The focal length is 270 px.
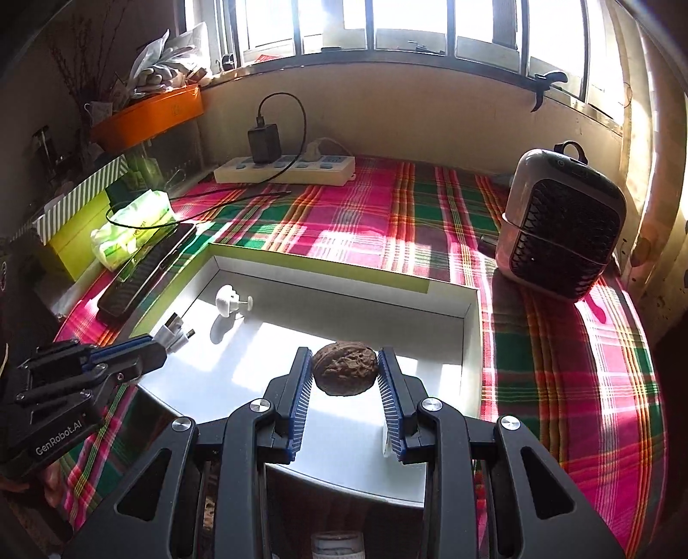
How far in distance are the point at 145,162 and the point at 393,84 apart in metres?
0.488

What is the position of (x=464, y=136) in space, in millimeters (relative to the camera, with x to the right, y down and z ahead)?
(221, -276, 386)

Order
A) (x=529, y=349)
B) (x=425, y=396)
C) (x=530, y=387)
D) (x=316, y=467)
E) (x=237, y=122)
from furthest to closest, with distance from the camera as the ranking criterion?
(x=237, y=122), (x=529, y=349), (x=530, y=387), (x=316, y=467), (x=425, y=396)

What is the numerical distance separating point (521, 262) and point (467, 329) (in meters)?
0.092

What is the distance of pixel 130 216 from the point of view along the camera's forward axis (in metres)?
0.282

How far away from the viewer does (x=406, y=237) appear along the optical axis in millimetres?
281

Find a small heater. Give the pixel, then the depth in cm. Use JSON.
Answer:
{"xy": [563, 241], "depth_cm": 16.3}

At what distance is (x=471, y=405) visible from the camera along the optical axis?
125 mm

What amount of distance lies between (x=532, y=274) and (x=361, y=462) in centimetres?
21.2

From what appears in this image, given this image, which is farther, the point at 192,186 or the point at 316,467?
the point at 192,186

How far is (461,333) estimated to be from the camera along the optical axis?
18.8cm

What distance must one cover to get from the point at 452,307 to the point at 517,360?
72 millimetres

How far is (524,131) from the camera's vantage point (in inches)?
12.99

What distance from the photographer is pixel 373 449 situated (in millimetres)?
138

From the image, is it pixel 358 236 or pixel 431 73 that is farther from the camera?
pixel 431 73

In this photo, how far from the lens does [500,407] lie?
0.147m

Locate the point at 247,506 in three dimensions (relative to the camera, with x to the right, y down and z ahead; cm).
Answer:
(-2.1, 4.8, 4.1)

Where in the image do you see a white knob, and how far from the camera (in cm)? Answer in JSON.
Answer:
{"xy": [227, 299], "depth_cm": 20.0}

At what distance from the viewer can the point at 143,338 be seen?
13.9 cm

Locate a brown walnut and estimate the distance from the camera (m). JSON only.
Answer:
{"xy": [345, 371], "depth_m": 0.107}
